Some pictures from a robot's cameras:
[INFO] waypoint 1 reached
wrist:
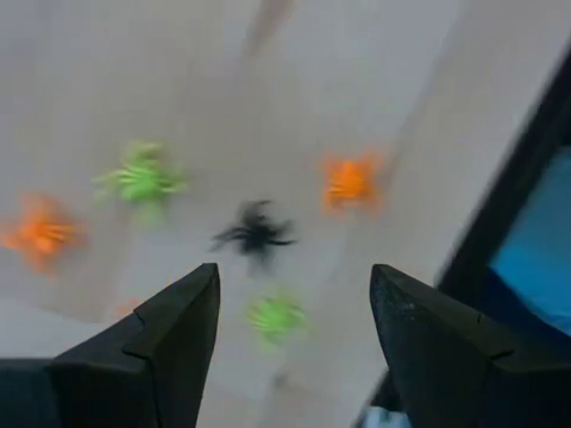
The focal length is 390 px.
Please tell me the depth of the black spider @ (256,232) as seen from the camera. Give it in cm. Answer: approx. 16.9 cm
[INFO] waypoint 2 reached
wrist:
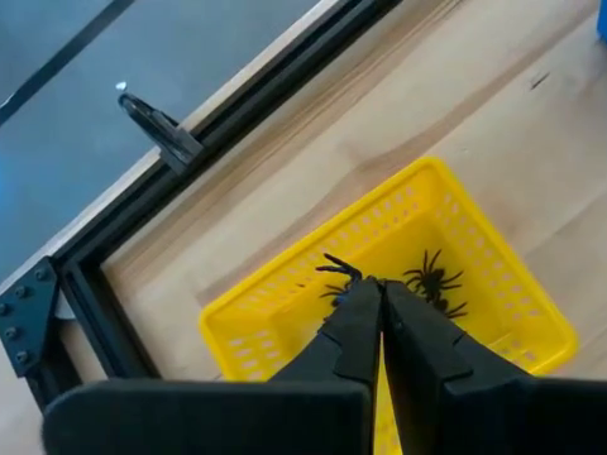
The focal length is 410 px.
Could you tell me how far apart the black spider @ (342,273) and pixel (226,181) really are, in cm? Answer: approx. 10.9 cm
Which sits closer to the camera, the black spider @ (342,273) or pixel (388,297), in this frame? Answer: pixel (388,297)
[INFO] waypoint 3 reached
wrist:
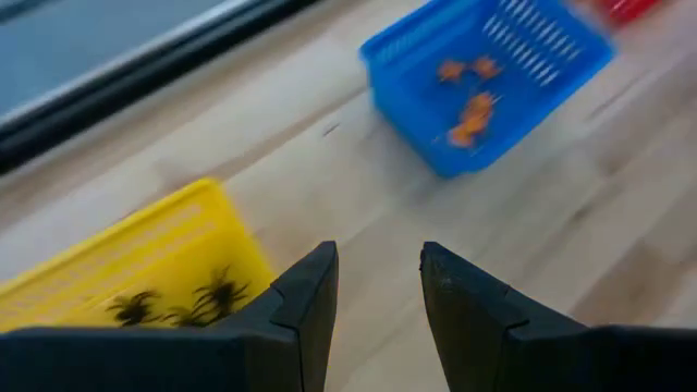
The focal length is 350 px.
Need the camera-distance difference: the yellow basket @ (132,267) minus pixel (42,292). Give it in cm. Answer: approx. 3.0 cm
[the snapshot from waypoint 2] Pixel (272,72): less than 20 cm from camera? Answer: nope
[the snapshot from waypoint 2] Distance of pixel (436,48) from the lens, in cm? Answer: approx. 26.5 cm
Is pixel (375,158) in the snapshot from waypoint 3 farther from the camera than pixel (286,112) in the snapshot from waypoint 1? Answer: yep
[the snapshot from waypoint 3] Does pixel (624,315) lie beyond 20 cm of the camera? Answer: yep
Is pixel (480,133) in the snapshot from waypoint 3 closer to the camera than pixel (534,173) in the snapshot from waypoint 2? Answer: nope
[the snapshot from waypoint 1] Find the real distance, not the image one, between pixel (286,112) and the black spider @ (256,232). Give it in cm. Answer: approx. 5.2 cm
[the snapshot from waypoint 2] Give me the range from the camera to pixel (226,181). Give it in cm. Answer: approx. 29.9 cm
